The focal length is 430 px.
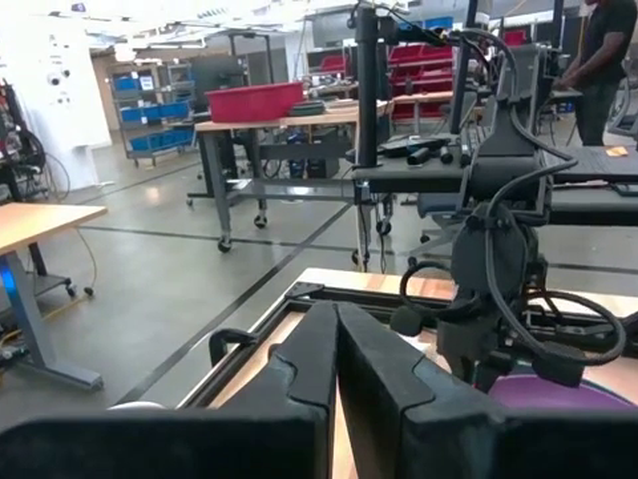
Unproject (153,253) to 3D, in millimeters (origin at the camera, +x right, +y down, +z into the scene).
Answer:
(-1333, 113, 3391)

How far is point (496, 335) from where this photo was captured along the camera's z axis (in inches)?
15.03

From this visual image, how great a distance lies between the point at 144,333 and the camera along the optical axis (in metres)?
2.312

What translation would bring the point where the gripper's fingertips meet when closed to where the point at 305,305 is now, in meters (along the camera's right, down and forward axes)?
(-0.030, 0.099, 0.666)

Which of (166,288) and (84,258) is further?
(84,258)

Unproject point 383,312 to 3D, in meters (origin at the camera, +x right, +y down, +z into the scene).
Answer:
(0.108, 0.123, 0.735)

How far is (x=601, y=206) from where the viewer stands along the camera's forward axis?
0.925 meters

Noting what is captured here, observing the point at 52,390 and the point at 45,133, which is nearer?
the point at 52,390

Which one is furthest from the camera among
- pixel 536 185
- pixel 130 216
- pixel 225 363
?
pixel 130 216

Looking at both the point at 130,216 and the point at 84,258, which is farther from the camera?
the point at 130,216

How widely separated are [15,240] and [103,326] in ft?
3.222

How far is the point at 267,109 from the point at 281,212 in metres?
1.554

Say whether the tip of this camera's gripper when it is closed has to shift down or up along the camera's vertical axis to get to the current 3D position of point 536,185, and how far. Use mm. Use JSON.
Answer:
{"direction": "up", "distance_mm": 70}

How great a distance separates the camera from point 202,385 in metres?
0.587

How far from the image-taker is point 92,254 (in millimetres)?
3458

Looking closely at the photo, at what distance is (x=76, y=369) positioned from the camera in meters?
1.975

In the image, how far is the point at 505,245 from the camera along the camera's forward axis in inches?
14.41

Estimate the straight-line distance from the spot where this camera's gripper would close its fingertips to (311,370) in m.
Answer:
0.042

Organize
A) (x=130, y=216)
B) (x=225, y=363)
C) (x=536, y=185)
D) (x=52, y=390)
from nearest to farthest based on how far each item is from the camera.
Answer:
1. (x=536, y=185)
2. (x=225, y=363)
3. (x=52, y=390)
4. (x=130, y=216)

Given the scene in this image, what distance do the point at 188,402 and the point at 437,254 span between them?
2.465 meters

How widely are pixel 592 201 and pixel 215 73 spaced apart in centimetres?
323.5

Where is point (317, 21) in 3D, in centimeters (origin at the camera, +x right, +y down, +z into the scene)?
(-3.0, -252.7, 501.6)

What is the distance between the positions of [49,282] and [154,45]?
376.1 cm

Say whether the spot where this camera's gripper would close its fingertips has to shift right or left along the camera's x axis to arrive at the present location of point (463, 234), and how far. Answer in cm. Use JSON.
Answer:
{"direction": "right", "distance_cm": 12.1}

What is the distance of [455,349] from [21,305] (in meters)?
2.101

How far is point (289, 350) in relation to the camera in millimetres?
75

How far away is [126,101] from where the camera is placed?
542.6 centimetres
